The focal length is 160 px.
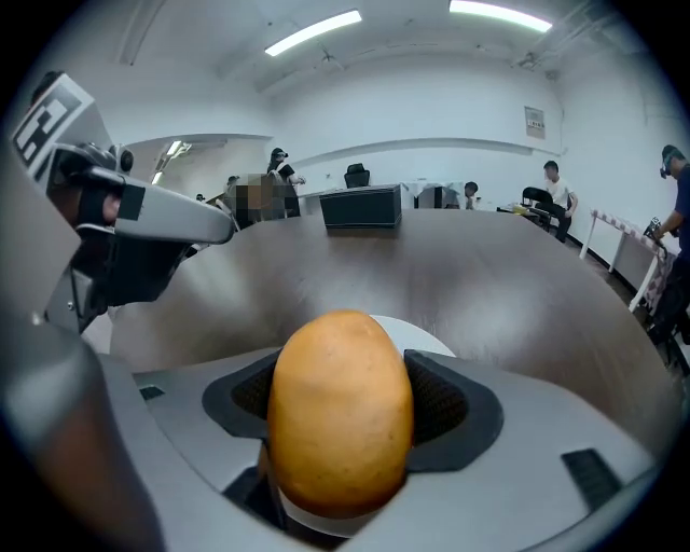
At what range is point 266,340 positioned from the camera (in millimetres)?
168

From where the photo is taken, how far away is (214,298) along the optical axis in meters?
0.263

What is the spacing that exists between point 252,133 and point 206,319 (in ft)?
13.228

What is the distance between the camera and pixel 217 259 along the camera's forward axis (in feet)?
1.574

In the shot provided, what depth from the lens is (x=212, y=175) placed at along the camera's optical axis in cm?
412.0

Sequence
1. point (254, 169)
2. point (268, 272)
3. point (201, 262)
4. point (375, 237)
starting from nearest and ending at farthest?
point (268, 272) → point (375, 237) → point (201, 262) → point (254, 169)

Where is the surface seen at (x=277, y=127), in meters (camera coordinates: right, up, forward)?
(-1.619, 3.381, 2.985)

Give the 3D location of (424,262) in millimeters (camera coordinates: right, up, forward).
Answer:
(125, 12, 247)

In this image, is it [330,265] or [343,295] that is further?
[330,265]

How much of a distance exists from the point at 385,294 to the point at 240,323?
19.8 cm

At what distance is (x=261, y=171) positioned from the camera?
376.2 centimetres

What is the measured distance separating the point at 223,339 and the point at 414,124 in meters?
3.713

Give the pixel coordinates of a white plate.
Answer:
(409, 335)

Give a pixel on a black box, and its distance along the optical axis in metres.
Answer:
(360,206), 0.421 metres

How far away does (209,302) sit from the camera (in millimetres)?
253

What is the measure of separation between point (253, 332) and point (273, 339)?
33mm

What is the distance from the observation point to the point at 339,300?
8.21 inches

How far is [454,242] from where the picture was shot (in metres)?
0.291
